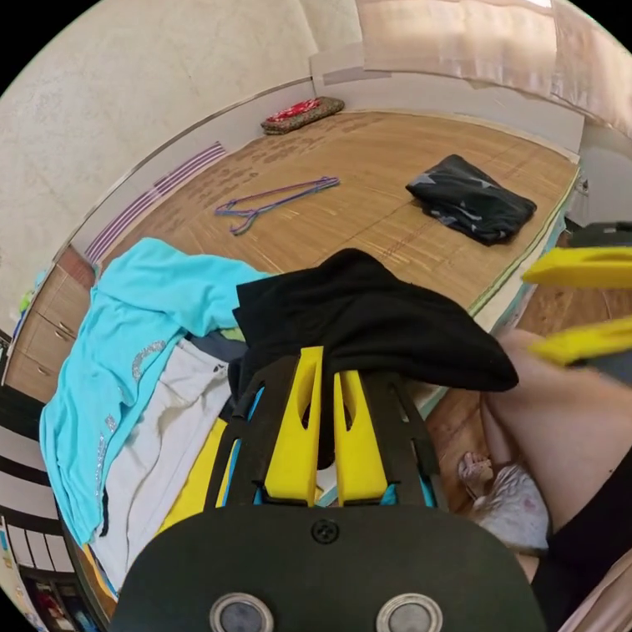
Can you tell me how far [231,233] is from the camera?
0.703 meters

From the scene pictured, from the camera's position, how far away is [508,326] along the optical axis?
0.320 meters

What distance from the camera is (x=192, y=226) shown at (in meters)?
0.892

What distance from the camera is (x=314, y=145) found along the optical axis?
107.9cm

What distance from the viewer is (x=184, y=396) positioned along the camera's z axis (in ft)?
1.054

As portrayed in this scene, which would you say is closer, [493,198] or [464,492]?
[493,198]

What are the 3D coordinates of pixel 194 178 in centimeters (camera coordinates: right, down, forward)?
(-96.6, -112.0, 159.3)

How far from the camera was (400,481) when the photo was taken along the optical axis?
0.055 meters

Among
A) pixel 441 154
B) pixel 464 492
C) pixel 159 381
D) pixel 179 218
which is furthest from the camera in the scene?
pixel 179 218

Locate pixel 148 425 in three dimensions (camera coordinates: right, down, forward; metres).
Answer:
(-0.283, 0.167, 0.303)

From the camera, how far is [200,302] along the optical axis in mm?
454

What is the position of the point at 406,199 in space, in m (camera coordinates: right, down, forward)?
(0.225, -0.309, 0.547)

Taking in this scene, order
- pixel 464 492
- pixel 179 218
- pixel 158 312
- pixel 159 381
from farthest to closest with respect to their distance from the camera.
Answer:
1. pixel 179 218
2. pixel 464 492
3. pixel 158 312
4. pixel 159 381

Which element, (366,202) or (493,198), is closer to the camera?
(493,198)

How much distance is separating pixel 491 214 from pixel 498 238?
0.174 ft

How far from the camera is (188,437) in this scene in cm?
28.6

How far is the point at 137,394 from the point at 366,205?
65.5cm

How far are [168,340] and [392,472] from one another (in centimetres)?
43.7

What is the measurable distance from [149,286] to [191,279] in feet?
0.314

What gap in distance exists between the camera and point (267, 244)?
58.9 centimetres

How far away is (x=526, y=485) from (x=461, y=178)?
639 mm

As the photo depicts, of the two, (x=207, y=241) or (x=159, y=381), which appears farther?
(x=207, y=241)

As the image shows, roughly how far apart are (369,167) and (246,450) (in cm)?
88.6
